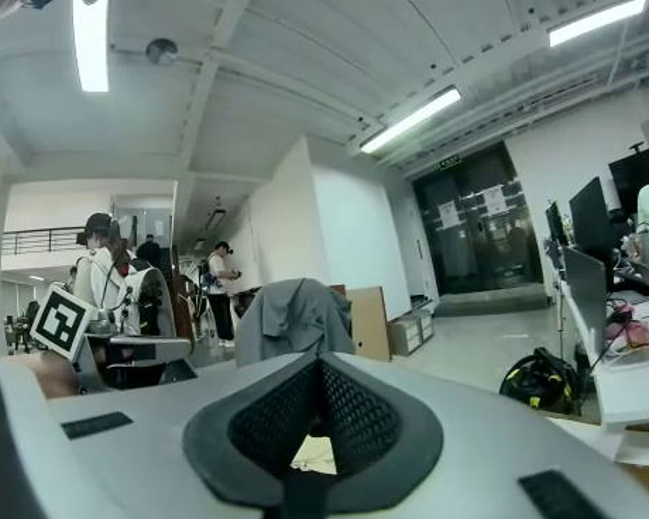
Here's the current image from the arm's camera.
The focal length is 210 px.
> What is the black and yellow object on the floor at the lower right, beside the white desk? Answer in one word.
Backpack
> Checking: how far is point [336, 322] from my camera right now?
About 0.90 metres
> Of the two, the jacket at [292, 319] and point [469, 85], which is closest to the camera?
The jacket at [292, 319]
> Find the depth of point [407, 199].
About 4.00 metres
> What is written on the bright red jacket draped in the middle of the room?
The jacket draped in the middle of the room is grey, not bright red, and no writing can be seen on it.
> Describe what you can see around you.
You are in a white-walled indoor workspace with long ceiling lights and dark double doors at the back. A grey jacket is draped in front of you, a few people are on the left, and a white desk with monitors is on the right. A black gripper-like part is at the bottom of the view, and a square black-and-white marker is on the left.
